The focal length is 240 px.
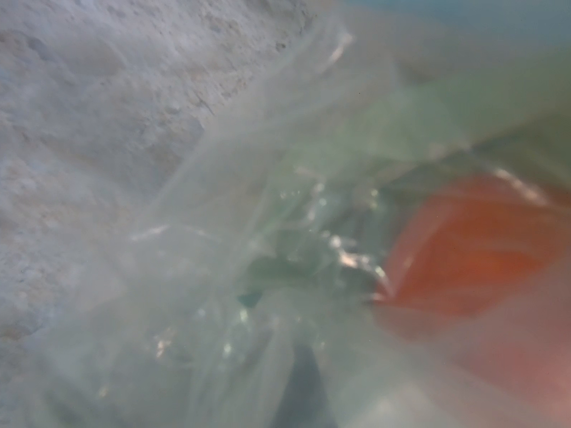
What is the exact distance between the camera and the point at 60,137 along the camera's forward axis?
7.8 cm

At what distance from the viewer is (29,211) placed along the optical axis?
7.8 centimetres

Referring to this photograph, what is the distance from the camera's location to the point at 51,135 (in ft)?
0.26

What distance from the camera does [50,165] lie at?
0.257 ft

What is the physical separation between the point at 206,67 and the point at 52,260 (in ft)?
0.26

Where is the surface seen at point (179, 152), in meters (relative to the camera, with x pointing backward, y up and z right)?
(-0.086, 0.020, -0.037)

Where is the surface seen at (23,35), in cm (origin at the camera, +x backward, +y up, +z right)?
(-7.5, 5.0, -7.8)

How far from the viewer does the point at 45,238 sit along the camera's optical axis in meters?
0.08

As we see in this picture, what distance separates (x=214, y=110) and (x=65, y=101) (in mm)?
44

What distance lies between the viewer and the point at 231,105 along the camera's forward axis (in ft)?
0.29

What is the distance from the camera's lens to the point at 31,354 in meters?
0.08

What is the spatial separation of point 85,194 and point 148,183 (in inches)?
0.74

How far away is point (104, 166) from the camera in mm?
81

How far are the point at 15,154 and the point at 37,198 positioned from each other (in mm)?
13

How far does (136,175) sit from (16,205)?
34 mm

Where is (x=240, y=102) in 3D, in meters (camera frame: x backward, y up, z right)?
(-0.090, 0.039, -0.017)

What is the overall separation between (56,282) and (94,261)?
0.039 ft

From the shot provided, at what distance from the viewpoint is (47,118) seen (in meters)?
0.08
